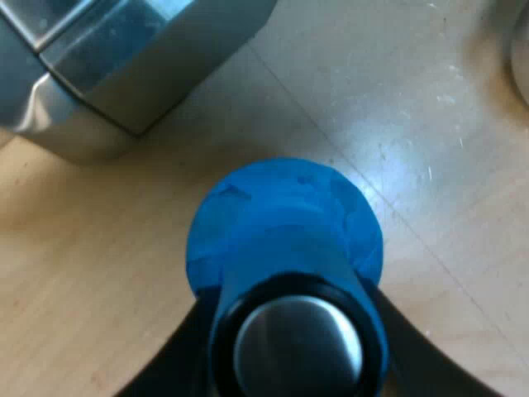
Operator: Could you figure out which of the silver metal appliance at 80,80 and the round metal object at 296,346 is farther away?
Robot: silver metal appliance
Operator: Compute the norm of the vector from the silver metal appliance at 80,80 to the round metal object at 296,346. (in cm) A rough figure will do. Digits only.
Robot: 9
